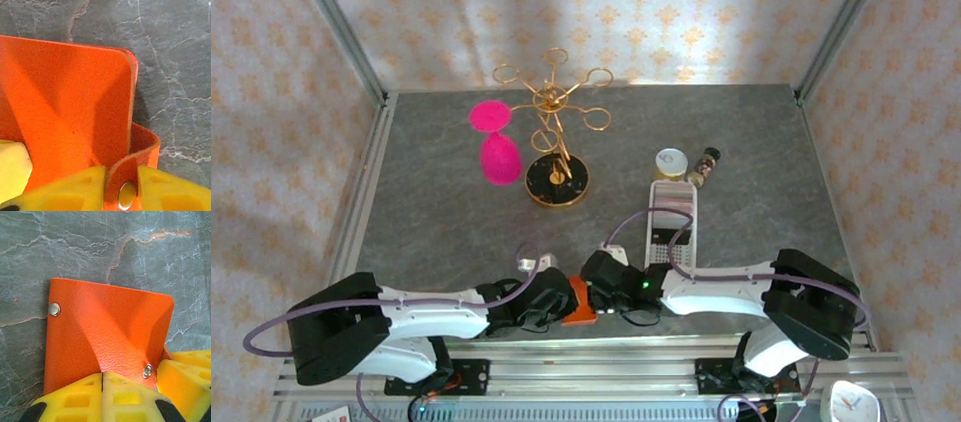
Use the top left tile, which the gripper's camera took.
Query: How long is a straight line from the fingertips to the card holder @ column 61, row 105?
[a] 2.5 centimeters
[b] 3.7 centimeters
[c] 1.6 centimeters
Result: [b]
